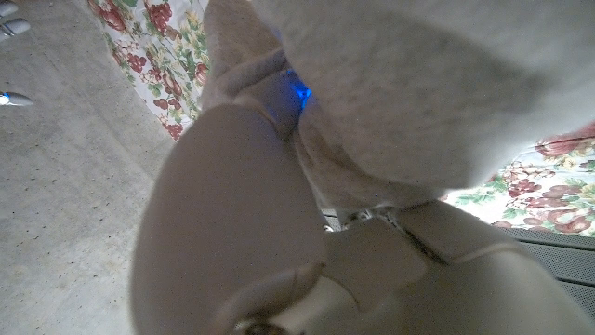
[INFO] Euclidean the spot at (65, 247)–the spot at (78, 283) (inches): 4.1
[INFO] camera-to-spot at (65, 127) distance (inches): 24.0
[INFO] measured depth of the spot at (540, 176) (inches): 20.5
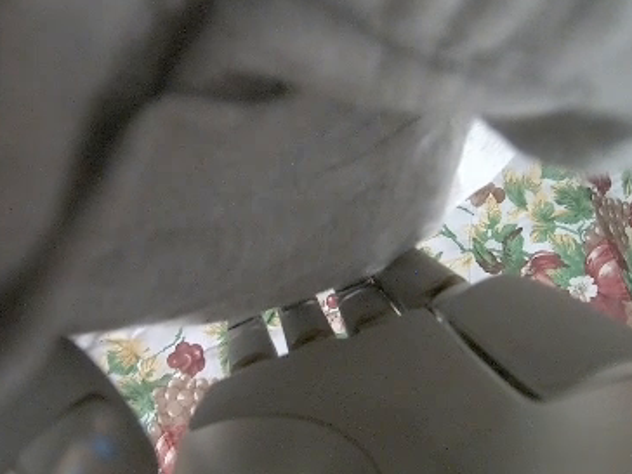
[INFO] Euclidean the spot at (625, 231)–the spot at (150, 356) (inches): 24.3
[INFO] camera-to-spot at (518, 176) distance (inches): 20.0
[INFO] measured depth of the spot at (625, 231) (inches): 21.0
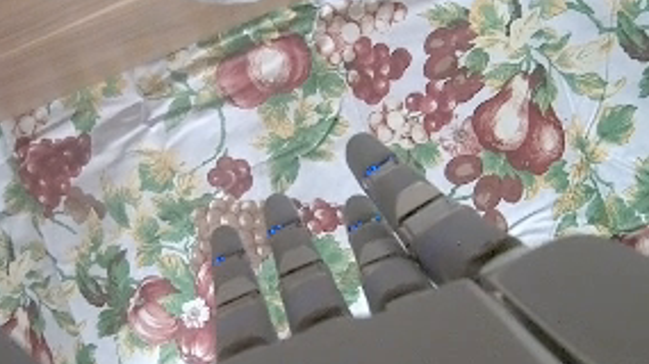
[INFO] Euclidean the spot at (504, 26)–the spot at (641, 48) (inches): 4.6
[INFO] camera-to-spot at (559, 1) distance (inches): 19.1
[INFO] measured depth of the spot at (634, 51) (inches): 19.1
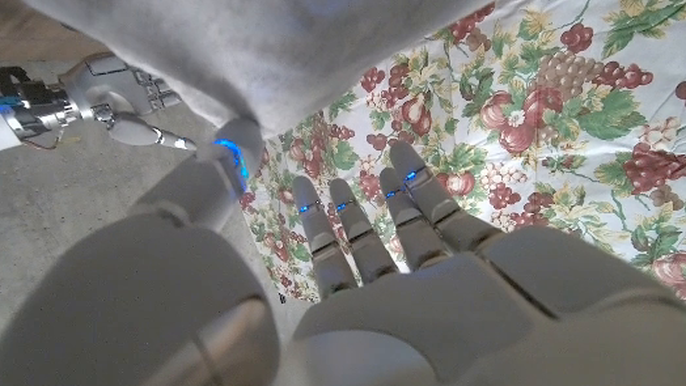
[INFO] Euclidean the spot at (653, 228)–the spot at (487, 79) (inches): 15.2
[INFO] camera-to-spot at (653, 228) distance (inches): 19.7
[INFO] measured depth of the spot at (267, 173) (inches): 38.2
